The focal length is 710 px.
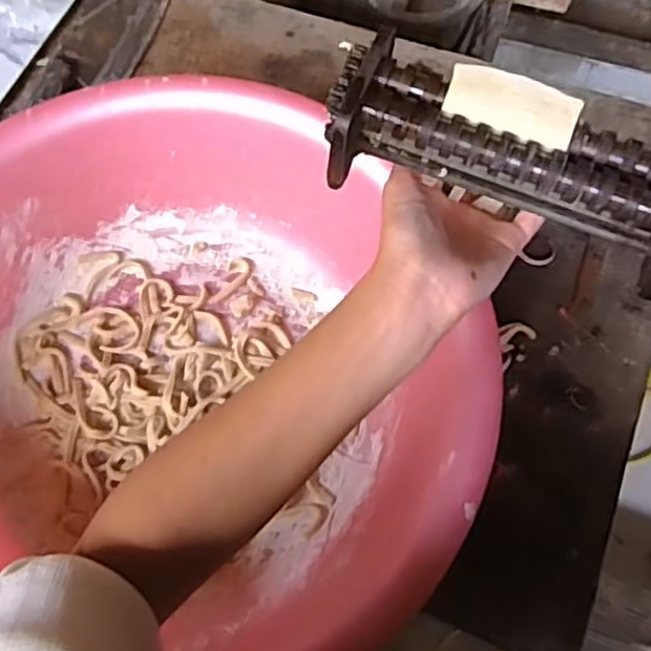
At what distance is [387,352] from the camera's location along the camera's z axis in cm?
34.4

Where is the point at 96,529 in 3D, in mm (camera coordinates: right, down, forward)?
(-111, 98, 338)

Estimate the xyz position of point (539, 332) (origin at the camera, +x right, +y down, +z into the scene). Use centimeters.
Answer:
(16.4, 0.4, 56.3)

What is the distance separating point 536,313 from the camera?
568 mm

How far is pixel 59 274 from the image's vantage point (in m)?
0.560

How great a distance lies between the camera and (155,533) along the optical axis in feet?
1.100

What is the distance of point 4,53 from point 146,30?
0.141 m

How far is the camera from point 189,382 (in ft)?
1.727

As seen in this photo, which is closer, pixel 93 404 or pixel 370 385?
pixel 370 385

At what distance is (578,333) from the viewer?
56.3cm

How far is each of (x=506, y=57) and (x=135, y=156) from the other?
119.3 centimetres

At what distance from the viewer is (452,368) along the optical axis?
445 mm

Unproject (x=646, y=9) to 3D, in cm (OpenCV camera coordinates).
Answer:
(78.7, -78.2, 177.7)

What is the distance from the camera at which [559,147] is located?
0.334 metres

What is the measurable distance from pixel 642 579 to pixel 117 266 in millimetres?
1108

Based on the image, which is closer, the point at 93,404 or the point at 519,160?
the point at 519,160

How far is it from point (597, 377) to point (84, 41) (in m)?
0.554

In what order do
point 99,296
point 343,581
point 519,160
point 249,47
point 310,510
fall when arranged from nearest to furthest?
point 519,160 < point 343,581 < point 310,510 < point 99,296 < point 249,47

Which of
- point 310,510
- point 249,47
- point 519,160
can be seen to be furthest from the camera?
point 249,47

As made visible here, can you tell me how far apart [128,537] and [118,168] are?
0.310 metres

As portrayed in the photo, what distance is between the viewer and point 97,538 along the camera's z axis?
335mm

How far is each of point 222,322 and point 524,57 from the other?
121.1 centimetres

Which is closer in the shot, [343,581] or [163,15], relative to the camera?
[343,581]
